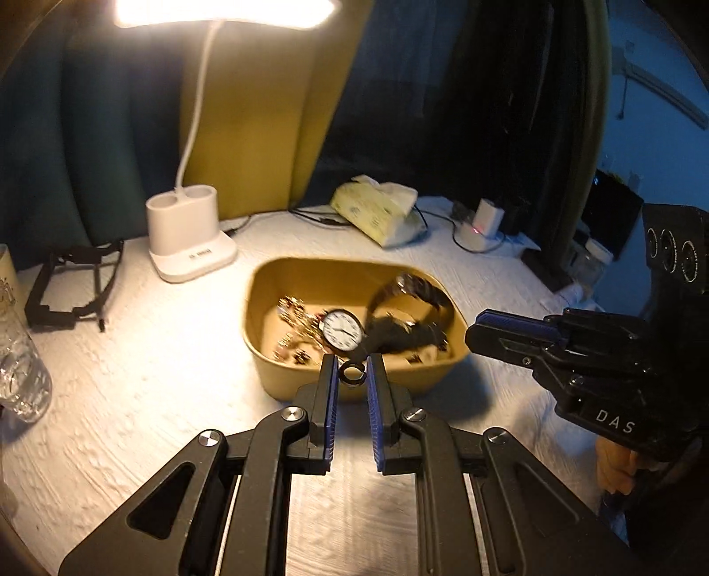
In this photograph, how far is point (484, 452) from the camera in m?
0.062

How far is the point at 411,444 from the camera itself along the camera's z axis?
0.071 metres

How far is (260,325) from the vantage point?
0.707ft

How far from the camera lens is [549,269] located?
407 millimetres

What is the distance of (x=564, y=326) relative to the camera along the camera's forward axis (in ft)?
0.421

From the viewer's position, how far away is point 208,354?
0.194 metres

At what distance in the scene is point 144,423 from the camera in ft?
0.428

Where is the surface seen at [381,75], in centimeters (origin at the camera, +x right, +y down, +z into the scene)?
(6.0, -43.5, 42.5)

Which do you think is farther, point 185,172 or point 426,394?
point 185,172

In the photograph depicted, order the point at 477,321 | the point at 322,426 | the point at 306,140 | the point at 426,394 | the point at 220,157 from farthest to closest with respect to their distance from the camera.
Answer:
1. the point at 306,140
2. the point at 220,157
3. the point at 426,394
4. the point at 477,321
5. the point at 322,426

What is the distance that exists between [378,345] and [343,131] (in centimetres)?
42.1

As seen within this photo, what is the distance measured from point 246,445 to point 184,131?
1.203 feet

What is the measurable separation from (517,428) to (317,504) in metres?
0.176

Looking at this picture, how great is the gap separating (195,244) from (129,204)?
126 millimetres

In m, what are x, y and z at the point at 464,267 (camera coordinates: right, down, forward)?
(0.170, -0.033, 0.390)

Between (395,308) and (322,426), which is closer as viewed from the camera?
(322,426)

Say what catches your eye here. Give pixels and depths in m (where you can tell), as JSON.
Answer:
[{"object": "charger", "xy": [483, 224], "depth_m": 0.439}, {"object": "dark strap watch", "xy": [412, 328], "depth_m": 0.203}, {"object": "white-faced watch", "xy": [340, 330], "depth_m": 0.222}, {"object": "tissue pack", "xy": [377, 215], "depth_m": 0.360}, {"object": "small black ring", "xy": [353, 373]}, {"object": "yellow bowl", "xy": [284, 377], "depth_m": 0.151}]

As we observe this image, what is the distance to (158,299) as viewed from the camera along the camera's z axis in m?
0.224
